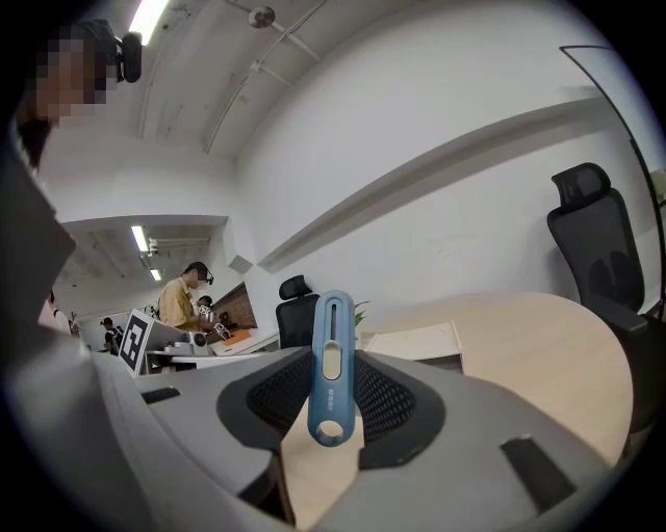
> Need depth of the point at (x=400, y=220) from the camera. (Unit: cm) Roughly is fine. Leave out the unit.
88
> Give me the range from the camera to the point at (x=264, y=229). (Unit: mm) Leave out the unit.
1457
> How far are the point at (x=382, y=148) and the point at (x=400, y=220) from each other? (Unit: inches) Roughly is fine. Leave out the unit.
17
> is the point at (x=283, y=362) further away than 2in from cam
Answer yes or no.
Yes
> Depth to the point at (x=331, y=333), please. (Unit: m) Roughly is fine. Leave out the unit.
0.11
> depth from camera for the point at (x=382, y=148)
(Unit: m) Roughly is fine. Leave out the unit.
0.73
